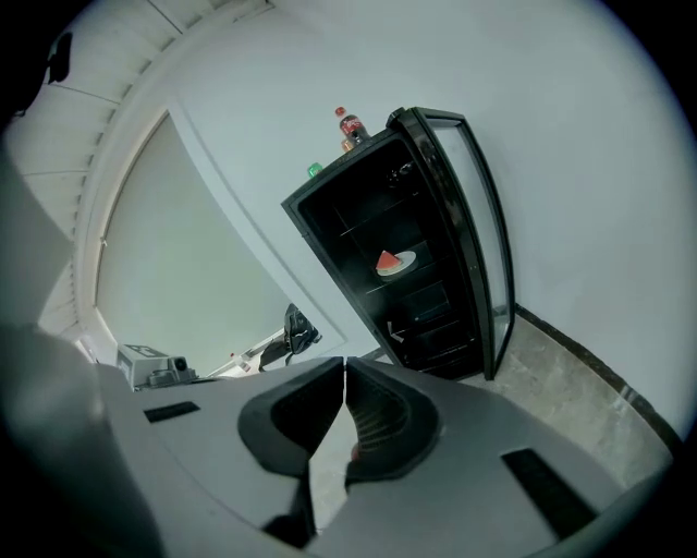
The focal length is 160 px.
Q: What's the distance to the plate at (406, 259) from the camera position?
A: 59.6 cm
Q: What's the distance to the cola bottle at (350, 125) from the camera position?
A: 37.4 cm
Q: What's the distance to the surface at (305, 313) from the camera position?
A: 99.5 cm
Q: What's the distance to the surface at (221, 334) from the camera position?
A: 111.6 cm
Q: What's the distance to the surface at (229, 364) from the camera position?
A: 120.5 cm
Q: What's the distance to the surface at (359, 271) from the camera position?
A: 64.5 cm
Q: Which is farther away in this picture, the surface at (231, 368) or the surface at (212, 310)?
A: the surface at (231, 368)
